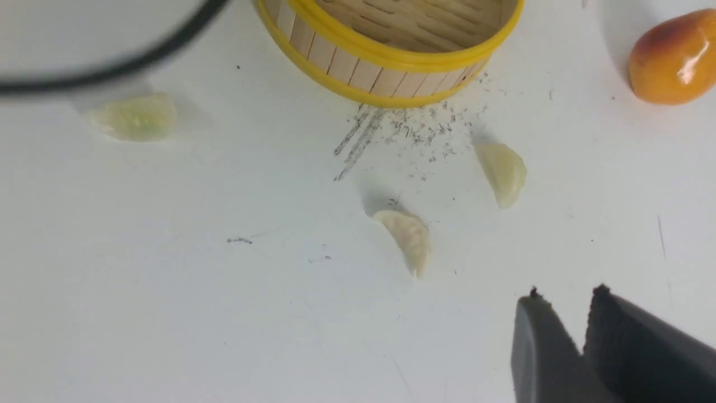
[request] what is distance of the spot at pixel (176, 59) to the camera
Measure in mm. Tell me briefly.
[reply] Somewhere near 390 millimeters.
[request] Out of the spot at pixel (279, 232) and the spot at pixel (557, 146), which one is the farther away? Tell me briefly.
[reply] The spot at pixel (557, 146) lies farther out.
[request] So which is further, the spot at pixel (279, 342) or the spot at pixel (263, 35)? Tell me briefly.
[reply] Probably the spot at pixel (263, 35).
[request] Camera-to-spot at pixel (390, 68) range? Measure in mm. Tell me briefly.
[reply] Looks like 375 millimeters.
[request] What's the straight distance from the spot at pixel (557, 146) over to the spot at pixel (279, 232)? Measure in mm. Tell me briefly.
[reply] approx 272 millimeters
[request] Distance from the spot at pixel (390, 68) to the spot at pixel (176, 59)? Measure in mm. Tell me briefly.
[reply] About 164 millimeters.
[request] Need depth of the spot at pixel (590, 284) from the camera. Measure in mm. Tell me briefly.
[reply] Depth: 433 millimeters.
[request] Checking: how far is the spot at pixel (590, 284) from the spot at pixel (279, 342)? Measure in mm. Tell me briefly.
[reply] It comes to 267 millimeters.
